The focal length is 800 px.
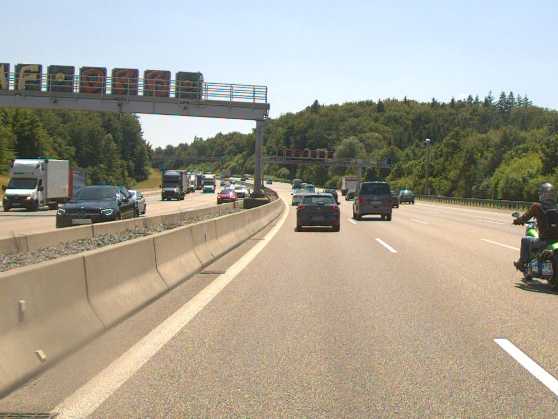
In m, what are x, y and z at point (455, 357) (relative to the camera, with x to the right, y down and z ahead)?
(1.65, 1.32, 7.38)

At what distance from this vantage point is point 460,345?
8021 millimetres

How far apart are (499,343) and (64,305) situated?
4315mm

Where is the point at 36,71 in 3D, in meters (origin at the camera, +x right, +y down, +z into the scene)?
(-14.49, -7.91, 49.04)

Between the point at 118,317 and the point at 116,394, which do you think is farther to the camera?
the point at 118,317

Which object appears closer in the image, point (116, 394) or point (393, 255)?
point (116, 394)

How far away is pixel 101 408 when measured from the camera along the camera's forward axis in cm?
576

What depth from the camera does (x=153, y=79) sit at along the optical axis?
48642mm

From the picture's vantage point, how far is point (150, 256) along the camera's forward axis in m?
11.8

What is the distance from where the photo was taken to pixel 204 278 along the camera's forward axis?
14.2 metres

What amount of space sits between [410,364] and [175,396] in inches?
86.8

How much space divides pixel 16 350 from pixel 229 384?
1.71m

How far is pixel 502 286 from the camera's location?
12840 millimetres

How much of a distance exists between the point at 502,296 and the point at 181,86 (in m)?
38.0

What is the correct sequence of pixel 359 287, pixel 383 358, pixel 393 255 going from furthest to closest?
pixel 393 255 > pixel 359 287 > pixel 383 358

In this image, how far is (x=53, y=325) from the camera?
7452 mm

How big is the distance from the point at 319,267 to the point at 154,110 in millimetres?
33391

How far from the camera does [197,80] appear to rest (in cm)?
4870

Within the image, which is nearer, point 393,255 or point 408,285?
point 408,285

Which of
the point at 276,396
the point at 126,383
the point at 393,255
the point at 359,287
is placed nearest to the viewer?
the point at 276,396

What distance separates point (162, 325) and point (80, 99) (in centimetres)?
4075

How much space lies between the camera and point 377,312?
1015 cm

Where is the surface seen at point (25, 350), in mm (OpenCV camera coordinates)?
(-2033, 1078, 6651)
